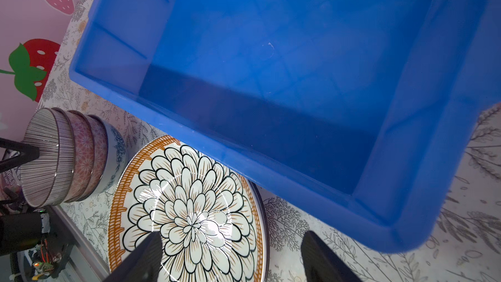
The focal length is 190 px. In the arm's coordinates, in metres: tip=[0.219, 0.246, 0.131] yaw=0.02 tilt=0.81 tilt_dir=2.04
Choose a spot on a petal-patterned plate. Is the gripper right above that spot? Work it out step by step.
Petal-patterned plate: at (194, 222)
Where the gripper would land: (266, 219)
Offset right in the image ≈ -0.096 m
Offset up in the image ≈ -0.013 m
Image right, in the arm's axes = (cos(yaw), sin(yaw)) = (cos(0.02), sin(0.02)) = (1.000, 0.020)
Image up, in the arm's axes = (-sin(yaw), cos(yaw)) = (-0.020, 1.000)
Move = offset right × image right + offset up × image up = -0.096 × (1.000, 0.020) + (-0.013) × (-0.020, 1.000) = (-0.096, -0.015) m
New position = tip + move = (0.219, 0.246) + (-0.096, -0.015) = (0.123, 0.231) m
Length of the move = √((-0.096)² + (-0.015)²) = 0.097 m
Lined up (within 0.02 m)? 0.097 ≥ 0.02, so no
